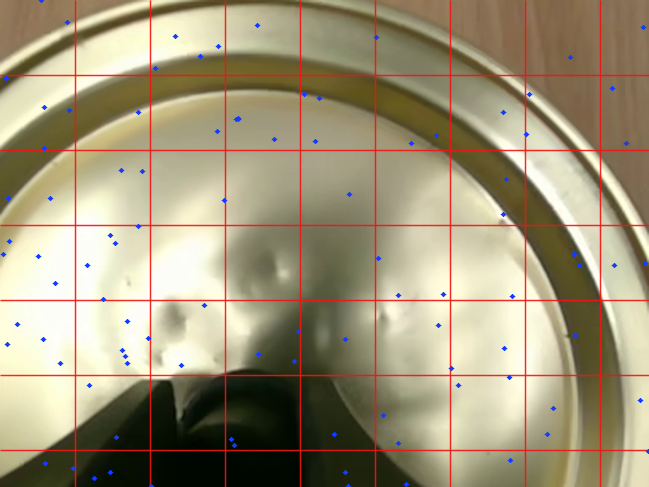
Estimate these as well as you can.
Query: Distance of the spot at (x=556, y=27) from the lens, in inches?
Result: ~8.8 in
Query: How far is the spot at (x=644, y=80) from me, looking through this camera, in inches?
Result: ~8.6 in
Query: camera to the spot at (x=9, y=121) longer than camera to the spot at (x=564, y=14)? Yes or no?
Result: no
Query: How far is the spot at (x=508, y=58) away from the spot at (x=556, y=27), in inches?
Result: ~0.8 in
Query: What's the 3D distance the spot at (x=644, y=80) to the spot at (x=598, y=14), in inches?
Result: ~1.1 in
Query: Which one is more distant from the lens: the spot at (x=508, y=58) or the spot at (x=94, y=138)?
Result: the spot at (x=508, y=58)
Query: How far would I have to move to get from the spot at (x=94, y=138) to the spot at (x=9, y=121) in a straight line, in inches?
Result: ~0.7 in
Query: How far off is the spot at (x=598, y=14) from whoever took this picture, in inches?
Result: ~8.7 in
